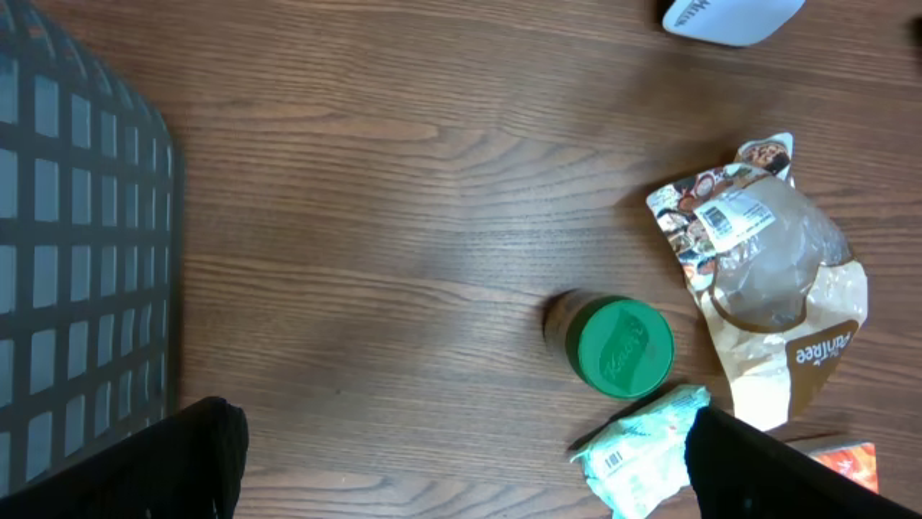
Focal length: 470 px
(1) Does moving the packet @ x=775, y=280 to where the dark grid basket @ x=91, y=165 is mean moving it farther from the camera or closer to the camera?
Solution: closer
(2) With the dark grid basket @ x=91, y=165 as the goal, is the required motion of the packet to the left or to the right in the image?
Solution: left
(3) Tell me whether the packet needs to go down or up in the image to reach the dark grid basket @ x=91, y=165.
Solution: up
